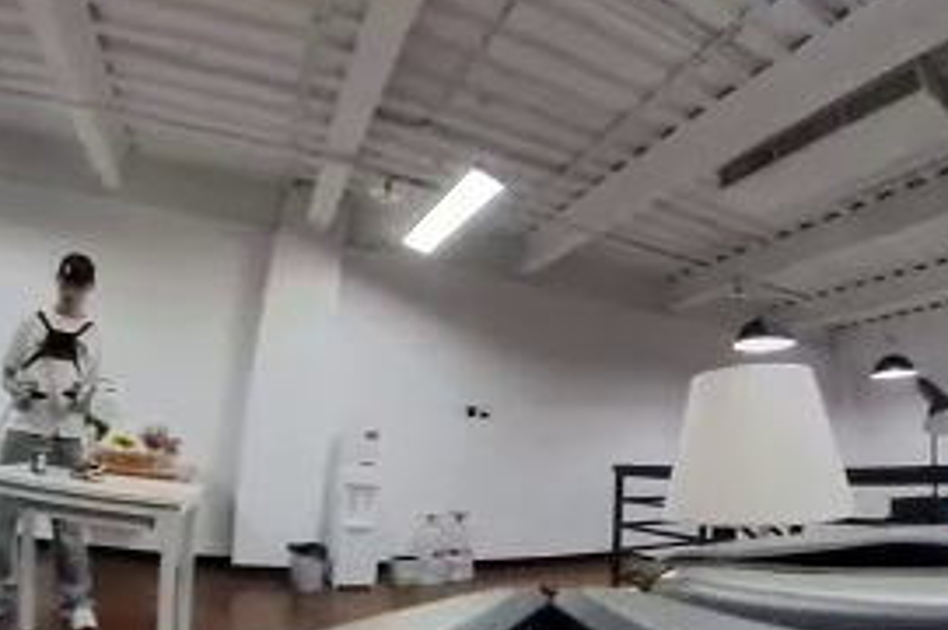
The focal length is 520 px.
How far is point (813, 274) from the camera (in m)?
4.70
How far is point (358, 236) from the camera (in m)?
3.80
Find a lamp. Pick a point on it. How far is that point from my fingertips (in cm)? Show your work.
Where the fingertips would meet: pixel (565, 565), depth ≈ 11.0 cm
Lamp: pixel (760, 453), depth ≈ 48.7 cm
Ahead = object depth - fingertip depth = 48.7 - 11.0 = 37.7 cm
Right of the fingertips ≈ 22.0 cm
Down from the fingertips ≈ 7.5 cm
Total distance = sqrt(ahead^2 + right^2 + down^2) = sqrt(37.7^2 + 22.0^2 + 7.5^2) = 44.3 cm
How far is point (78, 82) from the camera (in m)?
2.02
